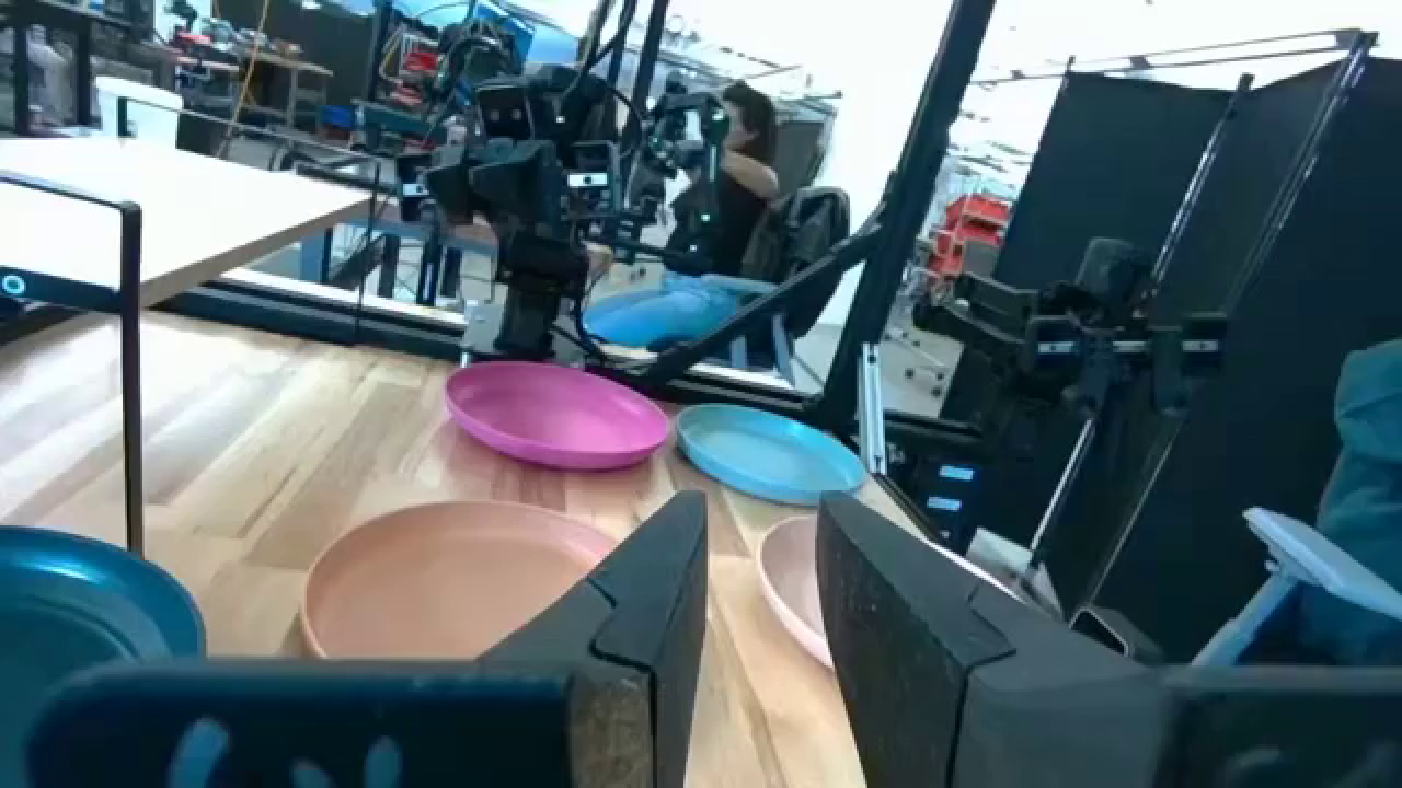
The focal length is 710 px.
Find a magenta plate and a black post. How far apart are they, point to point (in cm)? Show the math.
Magenta plate: pixel (557, 416), depth ≈ 66.0 cm
Black post: pixel (956, 58), depth ≈ 73.0 cm
Difference across the image ≈ 54.3 cm
Depth difference = 73.0 - 66.0 = 7.0 cm
Distance = √(difference across the image² + depth difference²) = √(54.3² + 7.0²) = 54.7 cm
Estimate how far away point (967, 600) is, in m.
0.070
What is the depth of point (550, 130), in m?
0.596
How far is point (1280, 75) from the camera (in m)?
1.655
